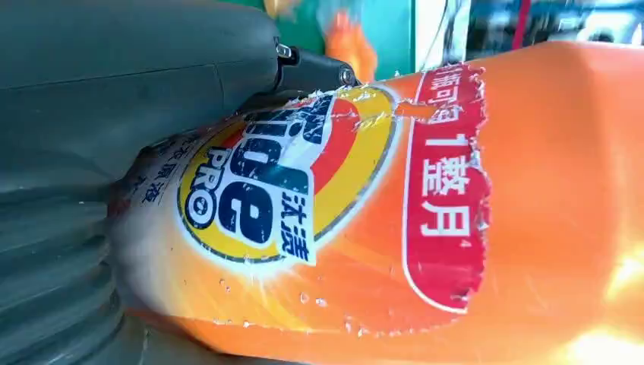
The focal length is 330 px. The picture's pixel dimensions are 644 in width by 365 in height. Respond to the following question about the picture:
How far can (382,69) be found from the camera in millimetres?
631
